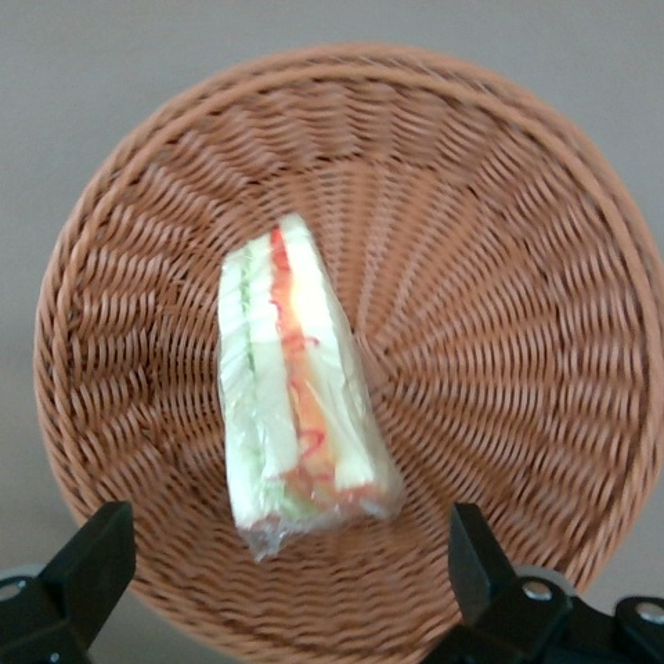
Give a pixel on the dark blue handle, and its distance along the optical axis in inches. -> not in view
